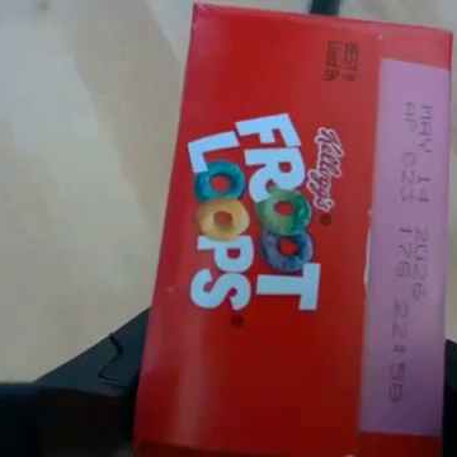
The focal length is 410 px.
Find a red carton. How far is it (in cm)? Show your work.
Position in the image: (293, 356)
Endpoints: (164, 229), (447, 239)
Size in pixels = √((447 - 164)² + (239 - 229)²) = 283 px
Actual size ≈ 4.1 cm
Distance = focal length · actual size / size in pixels = 410 · 4.1 / 283 = 5.9 cm
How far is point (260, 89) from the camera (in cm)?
6.2
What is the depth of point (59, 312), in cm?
19.1
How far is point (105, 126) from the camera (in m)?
0.203
